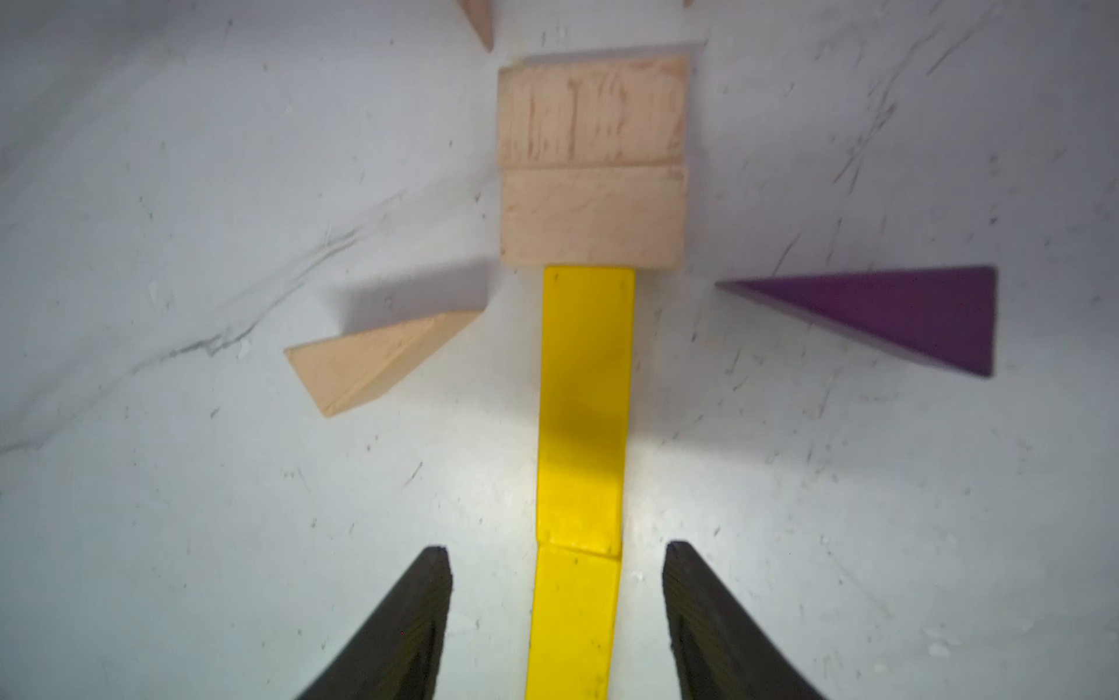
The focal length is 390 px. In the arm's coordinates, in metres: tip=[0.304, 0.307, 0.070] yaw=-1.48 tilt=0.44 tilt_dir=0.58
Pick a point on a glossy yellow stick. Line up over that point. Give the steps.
Glossy yellow stick: at (584, 413)
Spot straight below the gripper: (581, 492)
Error right in the picture ≈ 0.000 m
Error up in the picture ≈ 0.026 m
Picture right, in the arm's axes = (cos(yaw), sin(yaw)) = (cos(-1.48), sin(-1.48)) = (0.091, -0.996)
Picture up, in the arm's axes = (-sin(yaw), cos(yaw)) = (0.996, 0.091)
Move = error right × picture right + error up × picture up = 0.000 × (0.091, -0.996) + 0.026 × (0.996, 0.091) = (0.026, 0.002) m
Goal = tip + move = (0.304, 0.307) + (0.026, 0.002) = (0.330, 0.309) m
Length of the move = √(0.026² + 0.002²) = 0.026 m
Lined up before the move (within 0.02 m)? 0.026 ≥ 0.02, so no
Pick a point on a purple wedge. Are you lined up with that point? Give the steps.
Purple wedge: at (896, 315)
Spot straight below the gripper: (581, 492)
Error right in the picture ≈ 0.081 m
Error up in the picture ≈ 0.057 m
Picture right, in the arm's axes = (cos(yaw), sin(yaw)) = (cos(-1.48), sin(-1.48)) = (0.091, -0.996)
Picture up, in the arm's axes = (-sin(yaw), cos(yaw)) = (0.996, 0.091)
Move = error right × picture right + error up × picture up = 0.081 × (0.091, -0.996) + 0.057 × (0.996, 0.091) = (0.064, -0.075) m
Goal = tip + move = (0.304, 0.307) + (0.064, -0.075) = (0.368, 0.232) m
Length of the move = √(0.064² + (-0.075)²) = 0.099 m
Lined up (within 0.02 m)? 0.099 ≥ 0.02, so no
